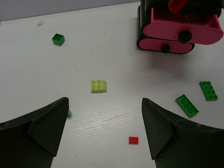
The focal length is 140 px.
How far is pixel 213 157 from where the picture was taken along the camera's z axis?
50 mm

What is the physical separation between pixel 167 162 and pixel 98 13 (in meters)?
0.631

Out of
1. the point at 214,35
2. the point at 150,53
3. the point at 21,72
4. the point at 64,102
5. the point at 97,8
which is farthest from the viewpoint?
the point at 97,8

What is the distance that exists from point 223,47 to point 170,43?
24.5cm

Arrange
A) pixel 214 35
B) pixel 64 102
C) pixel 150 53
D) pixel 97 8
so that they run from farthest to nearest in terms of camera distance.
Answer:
pixel 97 8
pixel 150 53
pixel 214 35
pixel 64 102

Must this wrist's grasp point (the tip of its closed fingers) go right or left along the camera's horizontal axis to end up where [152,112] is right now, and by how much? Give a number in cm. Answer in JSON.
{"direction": "right", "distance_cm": 4.0}

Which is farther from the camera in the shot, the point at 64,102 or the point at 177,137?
the point at 64,102

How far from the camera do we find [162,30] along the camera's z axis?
0.339m

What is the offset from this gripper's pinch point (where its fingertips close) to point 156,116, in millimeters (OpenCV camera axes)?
(40, 6, -48)

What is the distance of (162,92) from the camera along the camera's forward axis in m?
0.428

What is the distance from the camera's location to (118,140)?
1.181 feet

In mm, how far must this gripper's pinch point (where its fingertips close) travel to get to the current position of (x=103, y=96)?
268

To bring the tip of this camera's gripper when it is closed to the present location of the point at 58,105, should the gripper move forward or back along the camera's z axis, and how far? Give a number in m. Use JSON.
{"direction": "back", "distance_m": 0.027}

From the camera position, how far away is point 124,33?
1.786ft

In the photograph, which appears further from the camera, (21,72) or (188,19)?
(21,72)

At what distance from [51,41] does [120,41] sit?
0.261 m

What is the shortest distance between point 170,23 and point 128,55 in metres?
0.192

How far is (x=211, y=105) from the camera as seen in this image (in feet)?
1.356

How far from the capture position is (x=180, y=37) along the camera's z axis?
335 mm

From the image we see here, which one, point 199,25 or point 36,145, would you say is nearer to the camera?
point 36,145

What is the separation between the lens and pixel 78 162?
333 millimetres

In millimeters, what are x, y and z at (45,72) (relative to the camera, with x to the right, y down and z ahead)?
(-210, -41, 448)

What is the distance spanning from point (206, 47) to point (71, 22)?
1.793ft

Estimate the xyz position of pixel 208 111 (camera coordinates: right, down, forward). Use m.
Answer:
(0.295, 0.079, 0.403)

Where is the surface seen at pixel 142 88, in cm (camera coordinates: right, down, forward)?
(10.5, 1.2, 43.2)

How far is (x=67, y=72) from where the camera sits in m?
0.451

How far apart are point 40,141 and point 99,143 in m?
0.287
